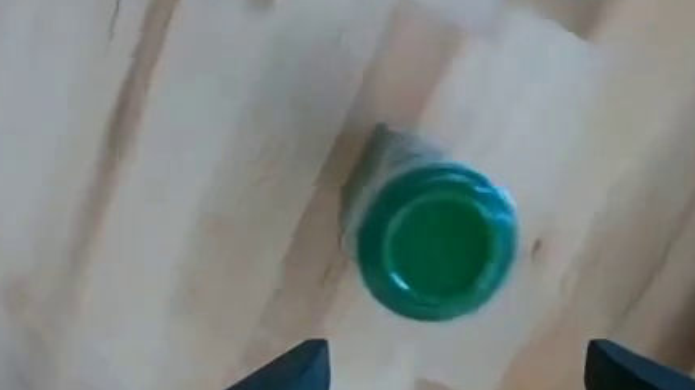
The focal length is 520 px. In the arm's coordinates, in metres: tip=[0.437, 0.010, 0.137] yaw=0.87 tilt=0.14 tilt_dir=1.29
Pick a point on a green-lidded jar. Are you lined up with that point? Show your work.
Green-lidded jar: at (427, 215)
Going straight down, the gripper lands at: (432, 300)
Offset right in the picture ≈ -0.002 m
Offset up in the picture ≈ 0.024 m
Picture right, in the arm's axes = (cos(yaw), sin(yaw)) = (cos(0.87), sin(0.87)) = (0.645, 0.764)
Picture up, in the arm's axes = (-sin(yaw), cos(yaw)) = (-0.764, 0.645)
Move = offset right * picture right + offset up * picture up = -0.002 * (0.645, 0.764) + 0.024 * (-0.764, 0.645) = (-0.020, 0.014) m
Target = tip + move = (0.437, 0.010) + (-0.020, 0.014) = (0.417, 0.024) m
Distance to move = sqrt((-0.020)^2 + 0.014^2) = 0.024 m
Lined up (within 0.02 m)? 0.024 >= 0.02, so no
